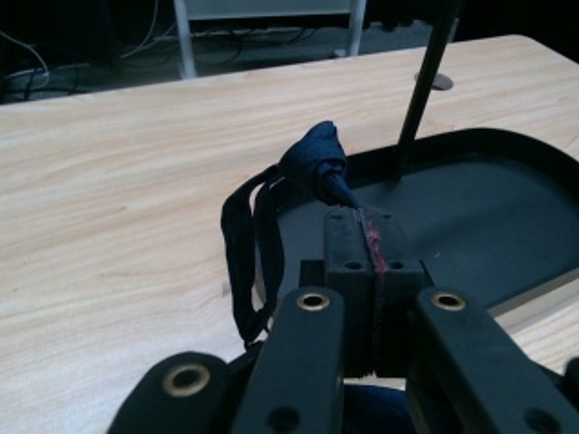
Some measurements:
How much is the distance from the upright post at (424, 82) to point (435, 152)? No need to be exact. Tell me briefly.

It's about 94 millimetres.

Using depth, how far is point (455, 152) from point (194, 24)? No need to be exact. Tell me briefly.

Looks like 1854 millimetres.

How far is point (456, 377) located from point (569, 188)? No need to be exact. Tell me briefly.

About 364 millimetres.

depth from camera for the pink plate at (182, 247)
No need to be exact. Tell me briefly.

The camera can't see the pink plate from here.

